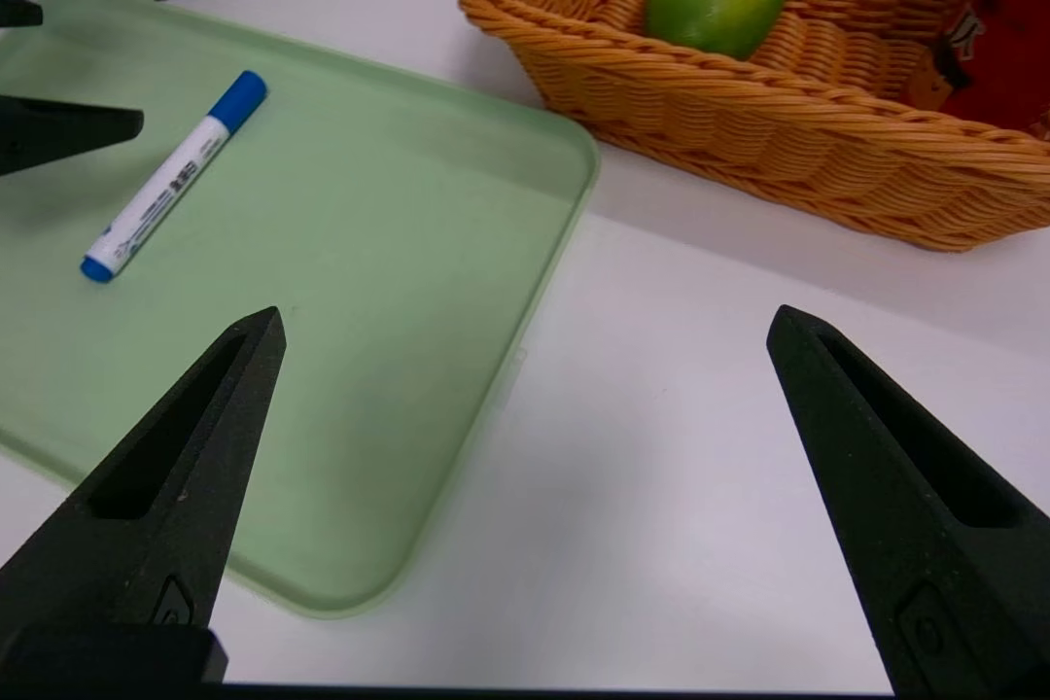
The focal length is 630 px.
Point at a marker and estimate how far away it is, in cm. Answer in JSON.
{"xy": [129, 229], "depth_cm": 31.4}
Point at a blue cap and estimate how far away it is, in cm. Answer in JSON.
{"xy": [242, 98], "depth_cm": 34.9}
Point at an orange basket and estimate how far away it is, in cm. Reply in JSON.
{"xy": [782, 122], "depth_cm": 24.8}
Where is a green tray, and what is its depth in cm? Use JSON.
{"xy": [375, 215], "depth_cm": 32.5}
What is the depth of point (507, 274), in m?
0.305
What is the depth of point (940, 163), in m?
0.229
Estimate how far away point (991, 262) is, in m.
0.293
